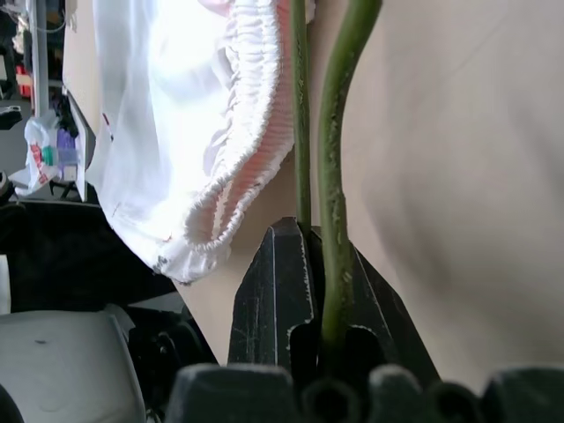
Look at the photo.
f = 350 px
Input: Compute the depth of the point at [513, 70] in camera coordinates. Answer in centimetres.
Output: 8.1
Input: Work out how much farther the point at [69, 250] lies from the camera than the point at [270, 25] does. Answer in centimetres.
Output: 69.5
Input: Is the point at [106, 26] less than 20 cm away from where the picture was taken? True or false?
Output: False
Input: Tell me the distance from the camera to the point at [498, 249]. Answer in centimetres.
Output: 8.6
